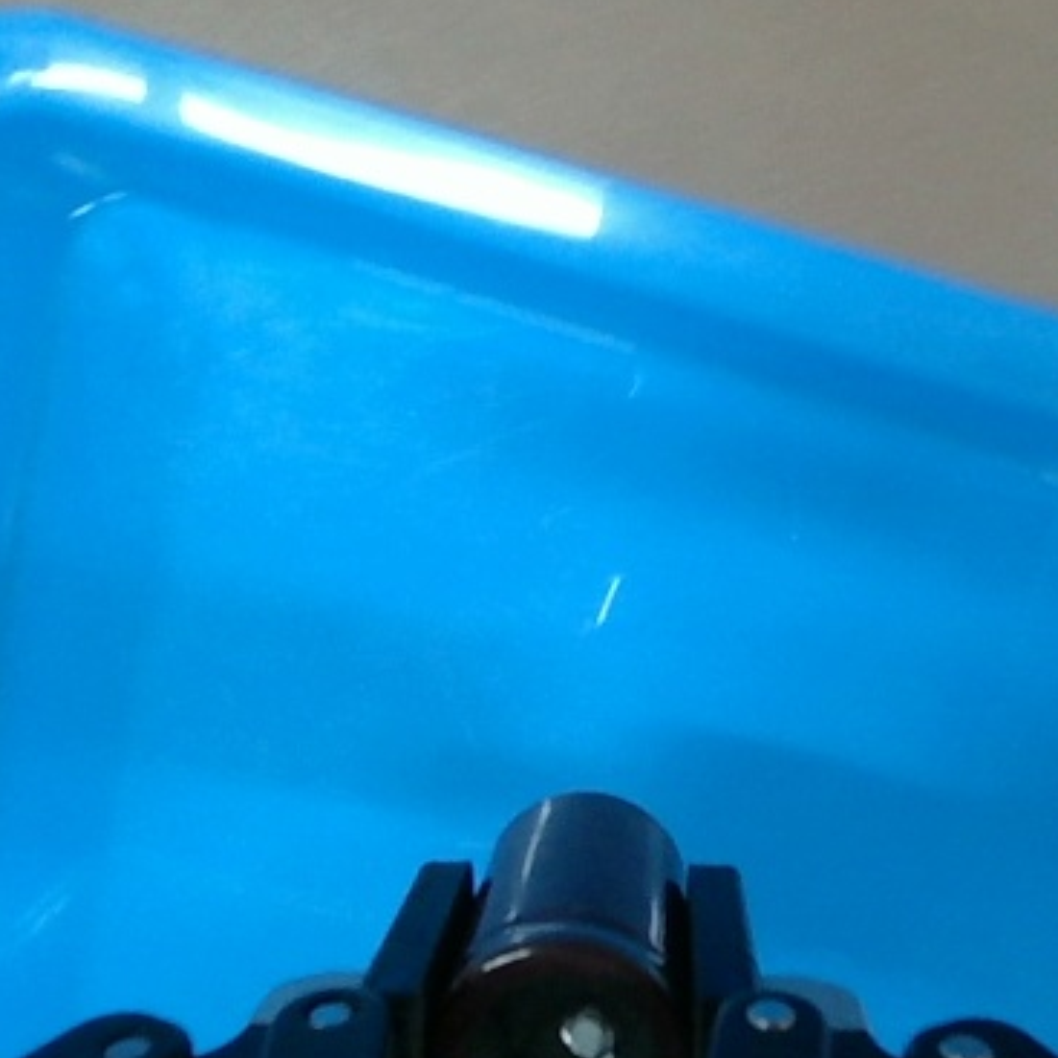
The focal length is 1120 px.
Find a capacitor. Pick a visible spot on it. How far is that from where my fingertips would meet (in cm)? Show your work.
Where the fingertips would meet: at (576, 971), depth ≈ 16.4 cm
Capacitor: at (563, 1019), depth ≈ 13.3 cm
Ahead = object depth - fingertip depth = 13.3 - 16.4 = -3.1 cm
Right of the fingertips ≈ 0.0 cm
Down from the fingertips ≈ -0.6 cm
Straight-line distance = sqrt(ahead^2 + right^2 + down^2) = sqrt((-3.1)^2 + 0.0^2 + (-0.6)^2) = 3.2 cm
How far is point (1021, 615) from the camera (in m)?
0.202
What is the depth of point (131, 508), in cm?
20.5
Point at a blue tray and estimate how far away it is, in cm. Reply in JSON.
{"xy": [307, 479], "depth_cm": 20.3}
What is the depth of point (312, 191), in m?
0.171
